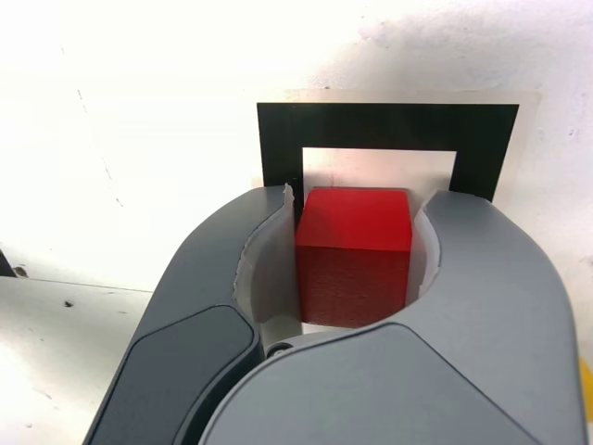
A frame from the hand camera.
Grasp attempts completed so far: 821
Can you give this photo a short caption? Gripper around a red block
How far back from the lens is the red cube seen at <354, 256> in inches? Tell me briefly. The red cube seen at <354, 256> sits about 4.7 inches away.
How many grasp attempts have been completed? 821 grasp attempts
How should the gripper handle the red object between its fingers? Close both fingers evenly on opposite sides and lift it straight up.
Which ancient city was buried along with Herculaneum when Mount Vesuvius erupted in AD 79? The Roman city of Pompeii was buried in that eruption.
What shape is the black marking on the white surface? A rectangular outline, partly hidden
